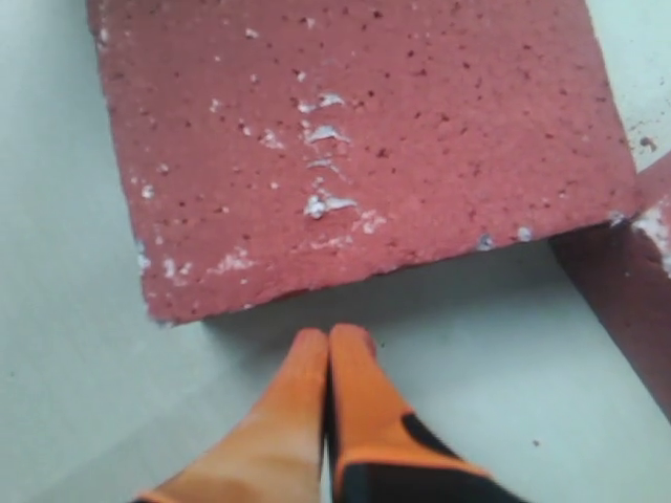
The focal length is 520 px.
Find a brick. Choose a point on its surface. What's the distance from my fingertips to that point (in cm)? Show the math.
Where the fingertips would meet: pixel (331, 367), depth ≈ 12.0 cm
Brick: pixel (356, 148), depth ≈ 11.5 cm
Ahead = object depth - fingertip depth = 11.5 - 12.0 = -0.5 cm
Right of the fingertips ≈ 0.6 cm
Down from the fingertips ≈ -5.0 cm
Straight-line distance = √(ahead² + right² + down²) = √((-0.5)² + 0.6² + (-5.0)²) = 5.1 cm
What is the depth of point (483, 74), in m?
0.119
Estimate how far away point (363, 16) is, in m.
0.119
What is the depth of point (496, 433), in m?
0.159
